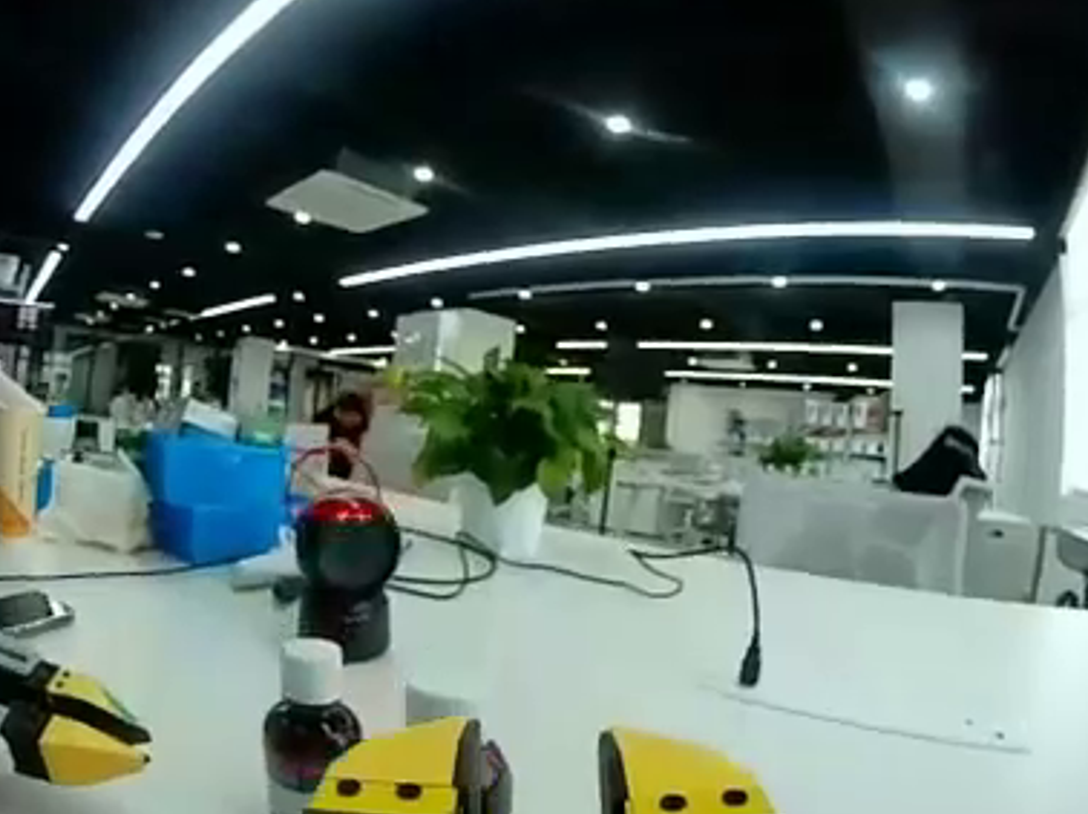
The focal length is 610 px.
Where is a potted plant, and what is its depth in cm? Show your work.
Pixel: (510, 430)
Endpoints: (419, 475), (608, 437)
Size in pixels = √((608 − 419)² + (475 − 437)²) = 193 px
True size ≈ 30.0 cm
Distance = focal length × true size ÷ size in pixels = 610 × 30.0 ÷ 193 = 94.8 cm
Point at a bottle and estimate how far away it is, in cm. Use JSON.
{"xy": [312, 726], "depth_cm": 22.7}
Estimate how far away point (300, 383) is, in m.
5.012
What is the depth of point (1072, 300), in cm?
286.2
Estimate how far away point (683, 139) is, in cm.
320.6
